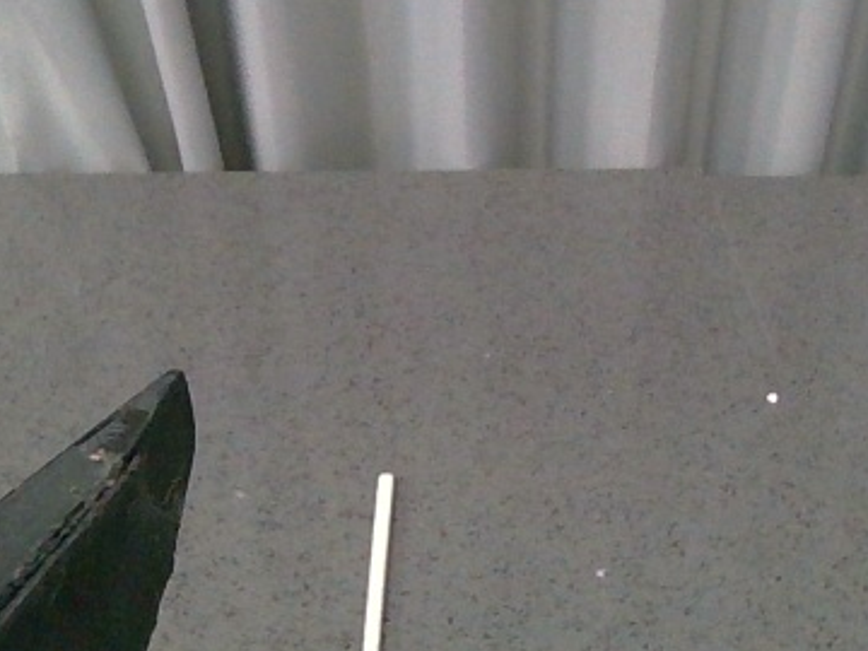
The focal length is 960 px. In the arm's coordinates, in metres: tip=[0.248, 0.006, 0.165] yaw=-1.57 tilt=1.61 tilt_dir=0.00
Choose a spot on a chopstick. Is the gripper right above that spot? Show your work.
Chopstick: at (372, 618)
Spot straight below the gripper: below the picture
Error right in the picture ≈ -0.063 m
Error up in the picture ≈ 0.180 m
Picture right, in the arm's axes = (cos(yaw), sin(yaw)) = (cos(-1.57), sin(-1.57)) = (0.001, -1.000)
Picture up, in the arm's axes = (-sin(yaw), cos(yaw)) = (1.000, 0.001)
Move = error right × picture right + error up × picture up = -0.063 × (0.001, -1.000) + 0.180 × (1.000, 0.001) = (0.180, 0.063) m
New position = tip + move = (0.248, 0.006) + (0.180, 0.063) = (0.428, 0.069) m
Distance to move = √(0.180² + 0.063²) = 0.191 m
Lined up (within 0.02 m)? 0.191 ≥ 0.02, so no
